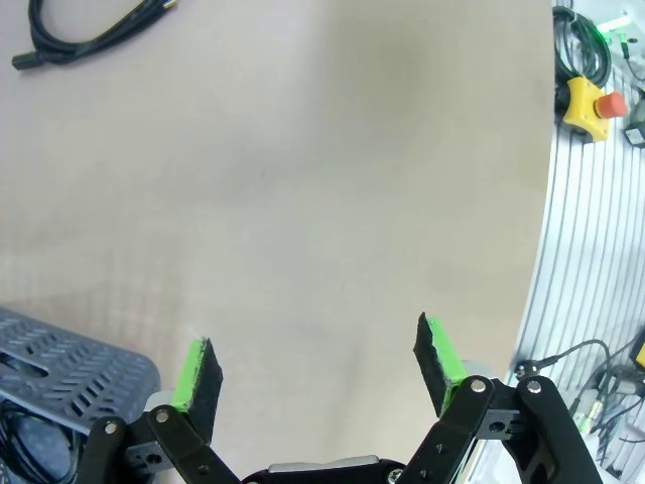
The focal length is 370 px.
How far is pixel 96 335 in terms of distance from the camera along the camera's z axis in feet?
0.839

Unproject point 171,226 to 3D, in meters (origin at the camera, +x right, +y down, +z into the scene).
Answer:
(-0.114, -0.016, 0.257)

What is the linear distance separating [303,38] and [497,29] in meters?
0.188

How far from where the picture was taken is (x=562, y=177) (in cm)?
46.1

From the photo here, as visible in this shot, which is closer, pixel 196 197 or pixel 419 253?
pixel 196 197

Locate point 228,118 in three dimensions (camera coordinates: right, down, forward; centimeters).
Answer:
(-7.2, -9.6, 25.6)

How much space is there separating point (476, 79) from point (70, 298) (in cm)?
39.5

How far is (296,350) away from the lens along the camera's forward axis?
0.280 metres

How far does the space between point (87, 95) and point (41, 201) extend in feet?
0.312

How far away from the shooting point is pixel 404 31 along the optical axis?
267mm

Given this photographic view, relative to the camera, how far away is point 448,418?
0.271 feet

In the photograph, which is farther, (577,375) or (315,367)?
(577,375)

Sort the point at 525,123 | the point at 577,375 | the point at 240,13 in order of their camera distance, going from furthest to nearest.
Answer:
the point at 577,375 → the point at 525,123 → the point at 240,13

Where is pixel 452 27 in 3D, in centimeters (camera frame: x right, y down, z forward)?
(11.4, -19.6, 27.3)

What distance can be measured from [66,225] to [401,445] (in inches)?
13.86

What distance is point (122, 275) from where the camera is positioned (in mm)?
255

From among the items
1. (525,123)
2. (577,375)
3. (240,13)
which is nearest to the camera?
(240,13)

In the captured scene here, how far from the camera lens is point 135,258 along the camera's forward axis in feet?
0.839

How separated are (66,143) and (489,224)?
1.192 feet

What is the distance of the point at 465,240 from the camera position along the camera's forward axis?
11.49 inches

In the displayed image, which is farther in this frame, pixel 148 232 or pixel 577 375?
pixel 577 375

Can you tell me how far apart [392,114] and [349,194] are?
0.241ft

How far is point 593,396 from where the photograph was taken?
467mm
